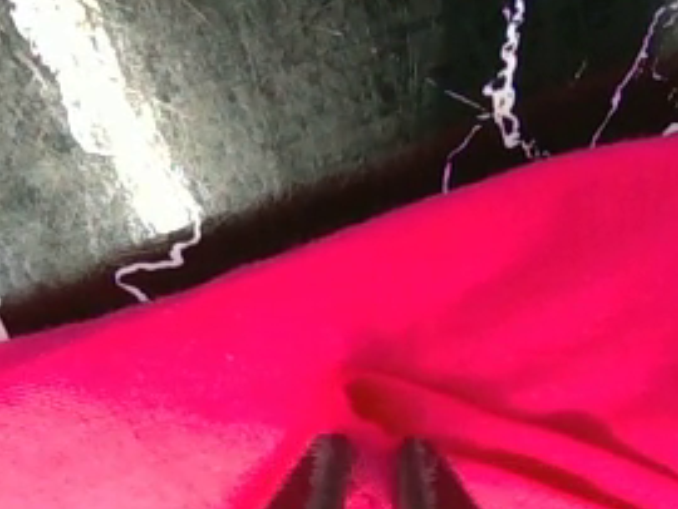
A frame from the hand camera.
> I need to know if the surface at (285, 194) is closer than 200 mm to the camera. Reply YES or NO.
YES
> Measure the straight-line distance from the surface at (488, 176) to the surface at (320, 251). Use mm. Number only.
27
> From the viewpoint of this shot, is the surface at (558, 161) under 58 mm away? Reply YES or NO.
NO
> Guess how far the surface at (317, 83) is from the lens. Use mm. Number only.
135
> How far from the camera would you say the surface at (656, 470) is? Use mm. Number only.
145
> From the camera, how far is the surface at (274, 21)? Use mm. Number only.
132
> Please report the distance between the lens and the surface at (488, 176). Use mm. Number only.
140
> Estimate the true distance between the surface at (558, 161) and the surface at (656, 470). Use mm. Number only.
53
